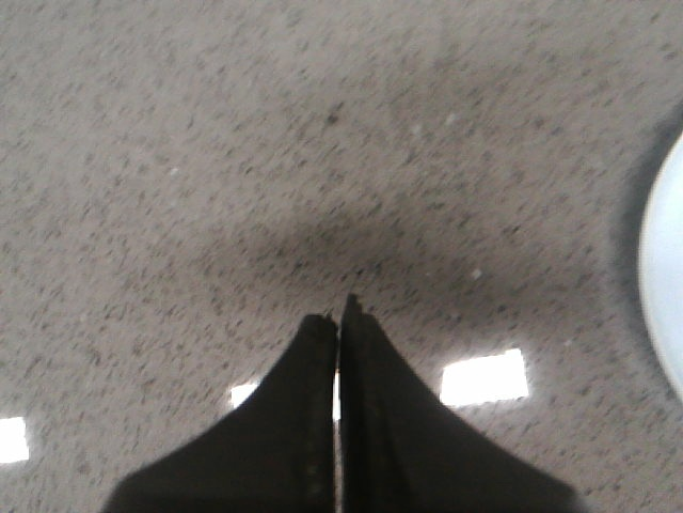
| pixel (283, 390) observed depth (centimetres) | 8.4 |
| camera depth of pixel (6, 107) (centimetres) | 25.7 |
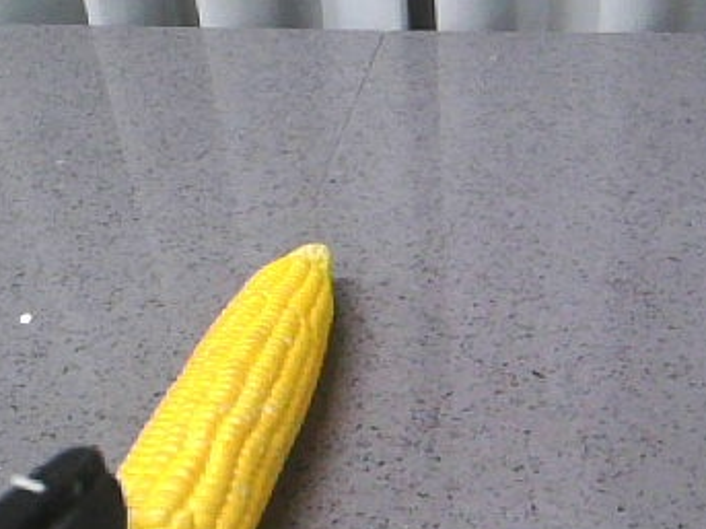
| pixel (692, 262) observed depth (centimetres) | 46.7 |
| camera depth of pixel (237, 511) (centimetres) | 32.2 |
